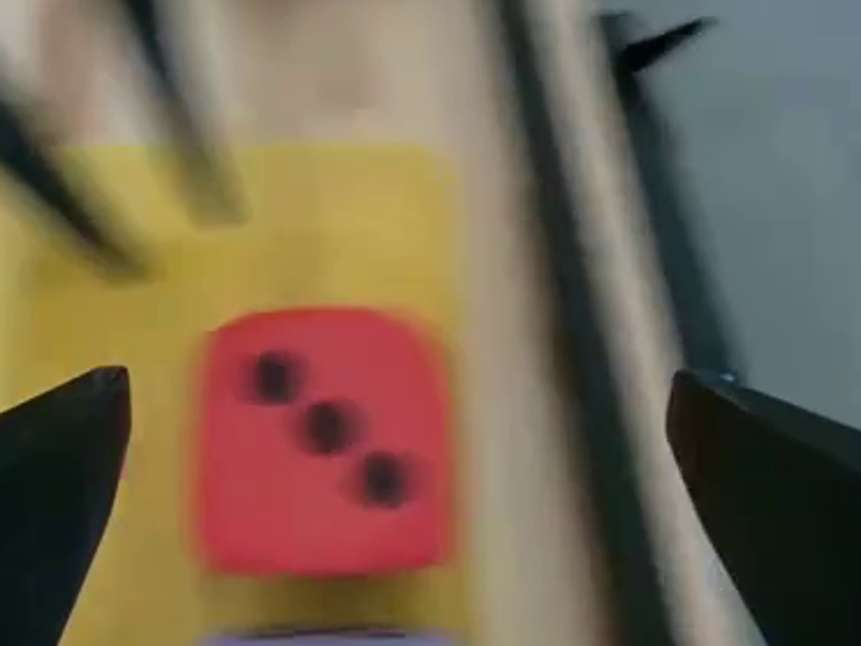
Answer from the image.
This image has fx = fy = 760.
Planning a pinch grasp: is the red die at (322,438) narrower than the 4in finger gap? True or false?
true
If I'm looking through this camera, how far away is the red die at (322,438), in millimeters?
216mm
